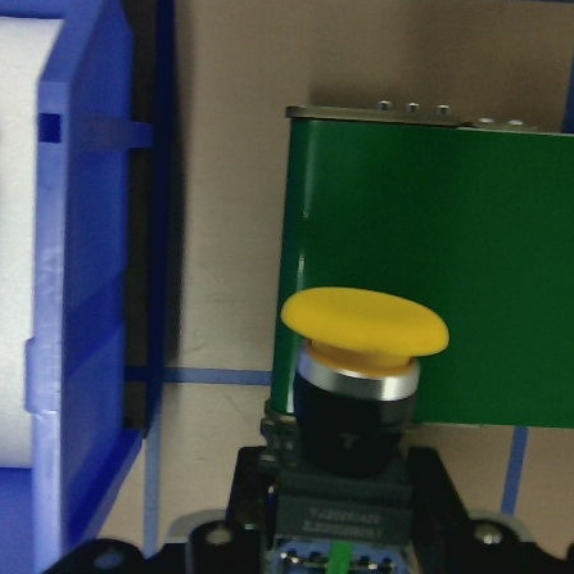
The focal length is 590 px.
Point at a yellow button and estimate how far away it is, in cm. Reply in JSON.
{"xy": [375, 329], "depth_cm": 15.5}
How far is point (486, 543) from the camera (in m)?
0.11
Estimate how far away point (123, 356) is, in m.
0.37
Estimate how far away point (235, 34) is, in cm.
33.3
